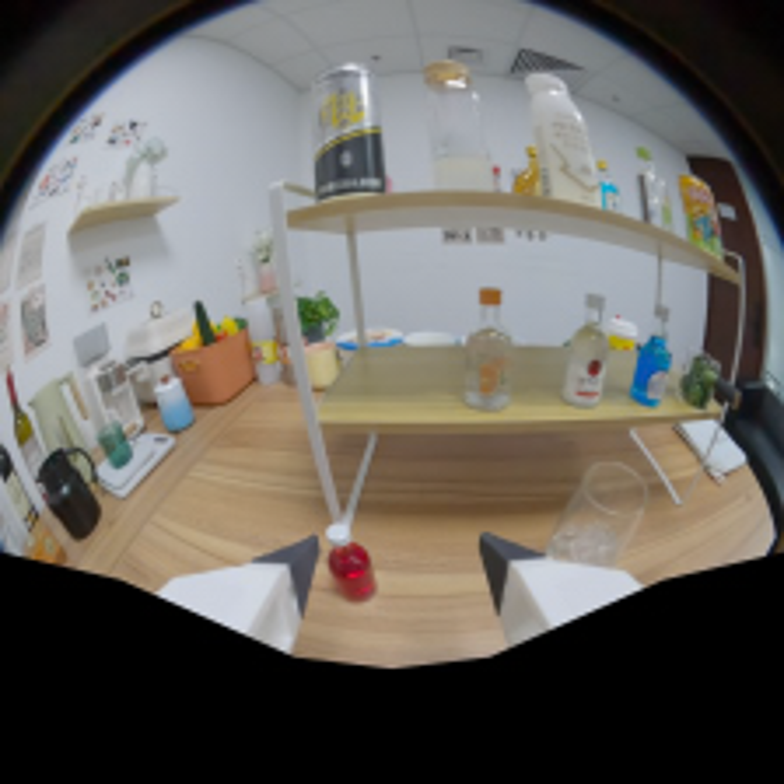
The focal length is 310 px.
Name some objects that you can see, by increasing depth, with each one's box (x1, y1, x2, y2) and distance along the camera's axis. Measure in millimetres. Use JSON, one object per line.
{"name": "clear glass cup", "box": [546, 462, 648, 567], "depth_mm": 157}
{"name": "clear glass bottle", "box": [564, 294, 609, 410], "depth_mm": 211}
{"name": "small red bottle", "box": [329, 528, 374, 602], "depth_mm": 219}
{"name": "clear glass bottle", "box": [466, 287, 511, 410], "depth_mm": 222}
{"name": "two-tier wooden shelf", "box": [270, 182, 742, 532], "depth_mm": 296}
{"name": "light blue bottle", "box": [154, 374, 196, 434], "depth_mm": 533}
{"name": "orange basket", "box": [168, 329, 256, 406], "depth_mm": 607}

